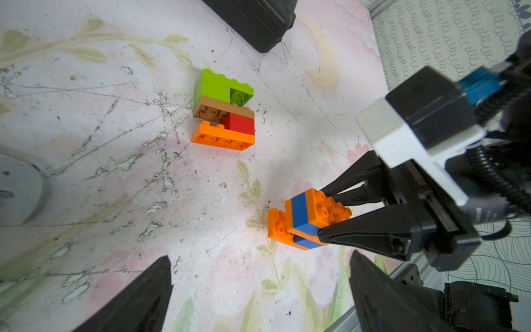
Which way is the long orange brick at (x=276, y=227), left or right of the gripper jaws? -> right
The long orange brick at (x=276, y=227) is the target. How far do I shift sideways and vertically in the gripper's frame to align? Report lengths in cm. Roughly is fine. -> right by 2 and down by 7
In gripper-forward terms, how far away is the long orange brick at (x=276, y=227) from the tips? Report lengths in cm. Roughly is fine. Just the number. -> 9
